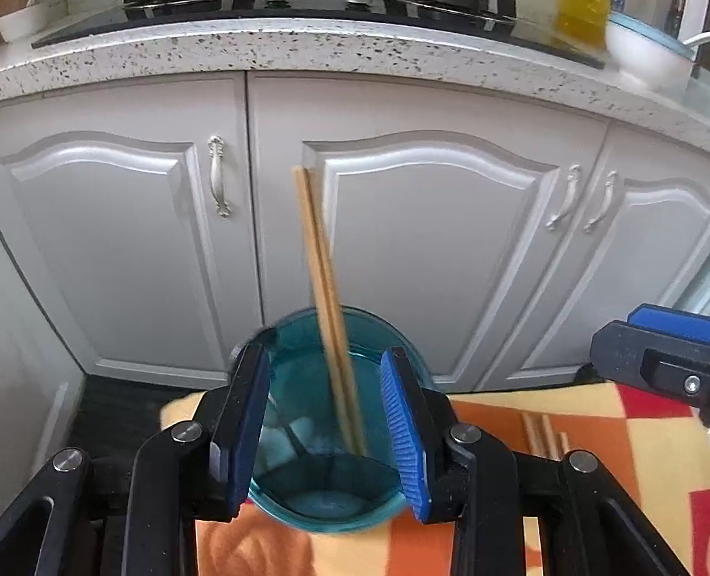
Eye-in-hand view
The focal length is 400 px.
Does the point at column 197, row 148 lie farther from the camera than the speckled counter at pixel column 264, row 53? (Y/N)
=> Y
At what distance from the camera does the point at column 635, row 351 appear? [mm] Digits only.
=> 98
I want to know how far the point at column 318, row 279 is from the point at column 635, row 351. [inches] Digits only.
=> 6.4
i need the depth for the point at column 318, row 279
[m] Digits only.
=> 0.219
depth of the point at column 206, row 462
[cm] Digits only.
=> 7.5
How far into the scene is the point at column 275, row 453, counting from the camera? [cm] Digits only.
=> 22.0
